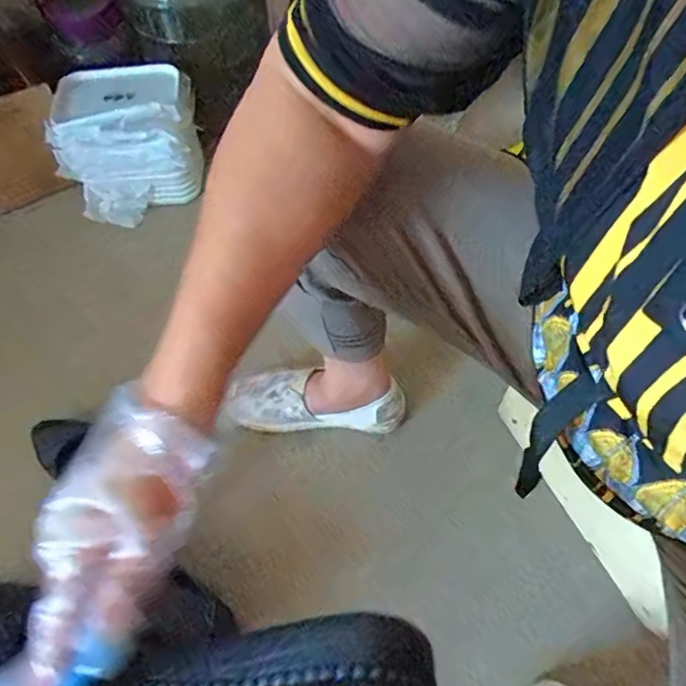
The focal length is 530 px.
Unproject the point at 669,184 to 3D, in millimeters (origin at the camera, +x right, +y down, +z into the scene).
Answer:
(119, -58, 194)

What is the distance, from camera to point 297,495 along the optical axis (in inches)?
28.79

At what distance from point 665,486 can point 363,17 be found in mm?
294

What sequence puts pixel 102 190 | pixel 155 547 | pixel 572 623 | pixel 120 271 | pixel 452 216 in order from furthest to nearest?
pixel 120 271
pixel 102 190
pixel 572 623
pixel 452 216
pixel 155 547

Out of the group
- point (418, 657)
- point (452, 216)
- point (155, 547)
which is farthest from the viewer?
point (452, 216)

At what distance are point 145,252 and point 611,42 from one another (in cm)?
96.0

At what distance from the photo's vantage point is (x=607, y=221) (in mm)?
227

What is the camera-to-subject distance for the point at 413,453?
2.532ft

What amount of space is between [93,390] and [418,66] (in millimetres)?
1080

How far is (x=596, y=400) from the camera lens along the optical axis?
0.305 m

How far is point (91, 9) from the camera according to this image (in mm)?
754

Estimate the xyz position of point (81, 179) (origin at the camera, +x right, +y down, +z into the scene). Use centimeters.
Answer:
(-43.6, -27.2, 88.9)

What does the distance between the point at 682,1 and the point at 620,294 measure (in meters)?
0.106

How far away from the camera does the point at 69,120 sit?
2.641 feet

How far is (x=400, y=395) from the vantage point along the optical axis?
27.99 inches

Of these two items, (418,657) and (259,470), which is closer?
(418,657)

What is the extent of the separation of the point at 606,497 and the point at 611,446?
0.225ft

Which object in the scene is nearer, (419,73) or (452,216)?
(419,73)

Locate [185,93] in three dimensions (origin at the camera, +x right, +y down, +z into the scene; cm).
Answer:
(-24.5, -38.9, 83.0)

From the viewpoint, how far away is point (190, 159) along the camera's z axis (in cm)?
89.1

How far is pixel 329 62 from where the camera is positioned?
27.8 centimetres

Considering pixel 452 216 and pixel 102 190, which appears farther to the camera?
pixel 102 190

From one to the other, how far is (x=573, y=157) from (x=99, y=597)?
298mm
